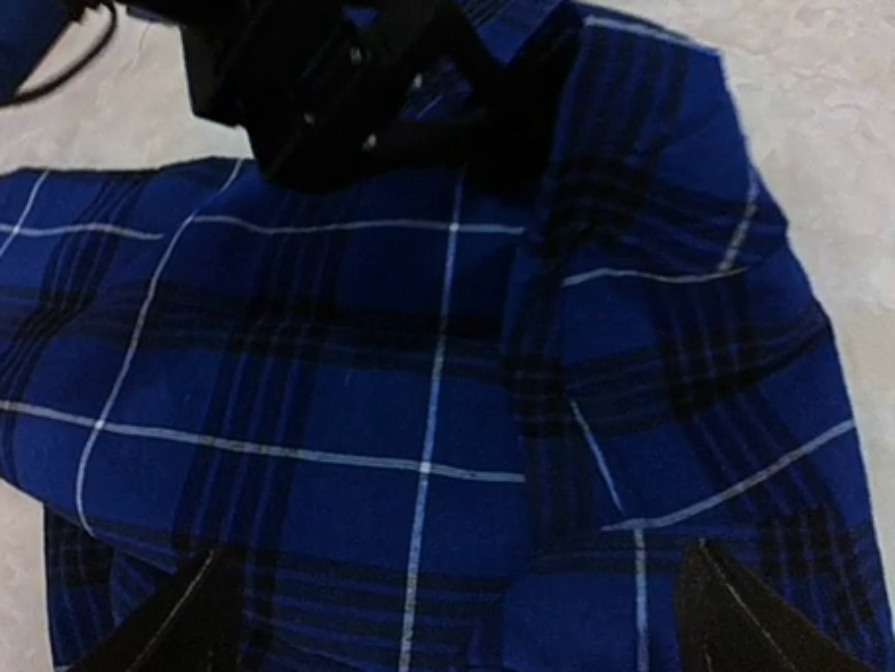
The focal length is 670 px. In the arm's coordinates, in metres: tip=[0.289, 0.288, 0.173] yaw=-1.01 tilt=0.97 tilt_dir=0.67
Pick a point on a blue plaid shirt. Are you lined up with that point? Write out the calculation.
Blue plaid shirt: at (460, 411)
Where the gripper would land, going straight down: (512, 592)
Offset right in the picture ≈ -0.018 m
Offset up in the picture ≈ 0.066 m
Picture right, in the arm's axes = (cos(yaw), sin(yaw)) = (cos(-1.01), sin(-1.01)) = (0.532, -0.847)
Picture up, in the arm's axes = (-sin(yaw), cos(yaw)) = (0.847, 0.532)
Move = offset right × picture right + offset up × picture up = -0.018 × (0.532, -0.847) + 0.066 × (0.847, 0.532) = (0.046, 0.050) m
Target = tip + move = (0.289, 0.288) + (0.046, 0.050) = (0.335, 0.338) m
Distance to move = √(0.046² + 0.050²) = 0.068 m
Lined up (within 0.02 m)? 0.068 ≥ 0.02, so no
